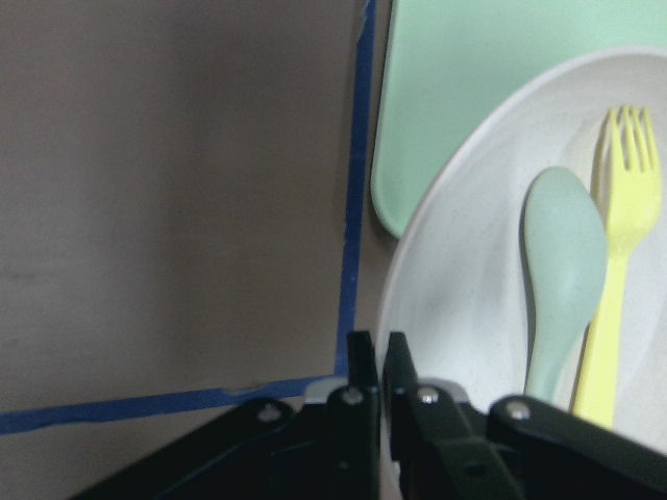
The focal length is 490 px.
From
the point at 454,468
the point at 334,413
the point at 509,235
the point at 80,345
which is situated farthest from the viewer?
the point at 80,345

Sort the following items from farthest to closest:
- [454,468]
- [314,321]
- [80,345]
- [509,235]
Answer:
[314,321] > [80,345] > [509,235] > [454,468]

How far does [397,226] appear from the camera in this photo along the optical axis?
0.895ft

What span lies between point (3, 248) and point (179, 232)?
2.77 inches

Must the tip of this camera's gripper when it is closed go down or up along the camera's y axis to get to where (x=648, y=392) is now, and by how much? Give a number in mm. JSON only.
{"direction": "down", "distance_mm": 28}

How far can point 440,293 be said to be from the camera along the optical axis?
0.171 m

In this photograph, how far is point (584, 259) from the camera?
0.190 m

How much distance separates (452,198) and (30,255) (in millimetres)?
175

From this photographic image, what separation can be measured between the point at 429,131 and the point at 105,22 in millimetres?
166

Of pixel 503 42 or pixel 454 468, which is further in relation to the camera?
pixel 503 42

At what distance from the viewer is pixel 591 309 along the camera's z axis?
7.69 inches

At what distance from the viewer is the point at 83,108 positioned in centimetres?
20.7

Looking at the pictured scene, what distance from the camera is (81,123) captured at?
207 millimetres

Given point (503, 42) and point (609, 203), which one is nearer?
point (609, 203)

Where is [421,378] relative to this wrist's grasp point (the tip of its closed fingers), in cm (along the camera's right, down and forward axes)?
(0.9, -0.5, -3.3)

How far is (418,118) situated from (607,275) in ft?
0.416

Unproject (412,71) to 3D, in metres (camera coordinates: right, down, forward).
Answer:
(0.038, -0.096, 0.266)

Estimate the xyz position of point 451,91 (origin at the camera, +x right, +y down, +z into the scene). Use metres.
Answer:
(0.062, -0.089, 0.275)

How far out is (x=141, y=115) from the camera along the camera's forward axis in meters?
0.215

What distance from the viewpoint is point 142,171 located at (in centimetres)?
21.9

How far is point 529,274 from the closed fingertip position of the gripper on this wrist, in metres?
0.079

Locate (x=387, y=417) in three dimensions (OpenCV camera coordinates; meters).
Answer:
(0.012, 0.045, 0.129)

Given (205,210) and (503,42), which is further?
(503,42)

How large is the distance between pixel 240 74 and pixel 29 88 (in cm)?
8.7

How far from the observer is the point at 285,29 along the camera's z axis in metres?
0.237

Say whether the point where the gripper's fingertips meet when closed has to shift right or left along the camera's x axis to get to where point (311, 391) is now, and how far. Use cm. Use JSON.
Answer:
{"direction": "left", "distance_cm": 1.9}

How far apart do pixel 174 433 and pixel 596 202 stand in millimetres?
220
